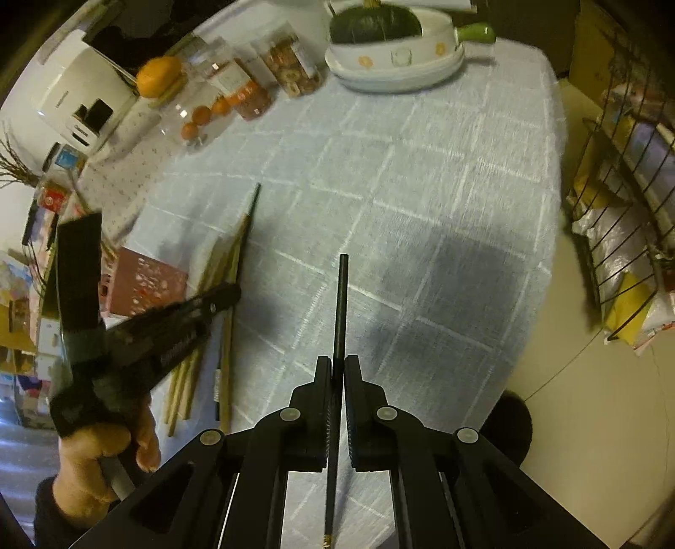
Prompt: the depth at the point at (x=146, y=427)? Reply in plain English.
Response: Somewhere near 4.8 inches.

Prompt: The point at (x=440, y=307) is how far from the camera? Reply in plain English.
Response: Its depth is about 6.6 inches.

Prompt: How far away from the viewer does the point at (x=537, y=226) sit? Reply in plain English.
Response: 5.8 inches from the camera.

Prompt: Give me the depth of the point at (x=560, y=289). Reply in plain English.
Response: 13.1 inches or so.

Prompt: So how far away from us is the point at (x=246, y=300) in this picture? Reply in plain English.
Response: The camera is 9.1 inches from the point at (x=246, y=300).

